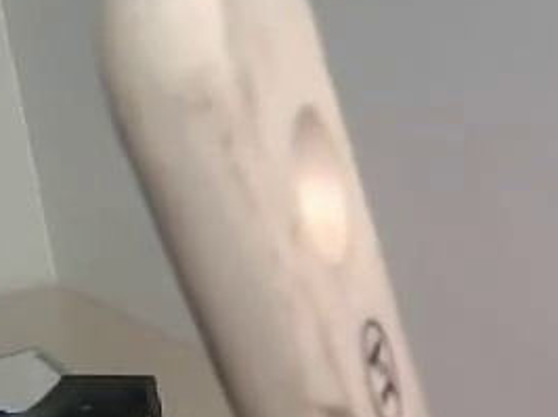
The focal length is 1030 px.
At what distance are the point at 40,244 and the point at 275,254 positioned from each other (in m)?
1.335

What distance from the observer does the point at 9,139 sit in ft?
4.379

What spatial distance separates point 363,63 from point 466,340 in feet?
0.761

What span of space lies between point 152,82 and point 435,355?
2.537ft

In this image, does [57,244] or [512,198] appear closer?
[512,198]

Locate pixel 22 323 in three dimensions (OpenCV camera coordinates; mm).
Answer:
(-303, 139, 1294)

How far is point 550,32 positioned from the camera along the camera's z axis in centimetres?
62.3

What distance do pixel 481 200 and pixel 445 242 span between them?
63 millimetres

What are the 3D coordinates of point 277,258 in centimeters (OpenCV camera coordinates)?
(0.0, 0.4, 7.5)

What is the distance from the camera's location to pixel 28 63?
131.8cm

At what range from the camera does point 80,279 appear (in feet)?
4.391

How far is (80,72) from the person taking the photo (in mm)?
1174

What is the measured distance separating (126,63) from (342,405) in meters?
0.030

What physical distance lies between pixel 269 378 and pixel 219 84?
0.072 ft

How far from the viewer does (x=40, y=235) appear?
1373mm

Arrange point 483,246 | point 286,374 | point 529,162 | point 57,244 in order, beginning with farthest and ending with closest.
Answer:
1. point 57,244
2. point 483,246
3. point 529,162
4. point 286,374

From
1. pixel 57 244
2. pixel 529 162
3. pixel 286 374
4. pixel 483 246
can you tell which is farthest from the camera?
pixel 57 244

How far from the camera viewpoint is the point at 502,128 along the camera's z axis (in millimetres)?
683

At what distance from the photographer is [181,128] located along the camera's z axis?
2.86 inches

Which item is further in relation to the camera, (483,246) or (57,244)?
(57,244)

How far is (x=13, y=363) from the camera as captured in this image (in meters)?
1.156

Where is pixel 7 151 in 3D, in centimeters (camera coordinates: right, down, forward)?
(-32.7, -6.8, 133.6)
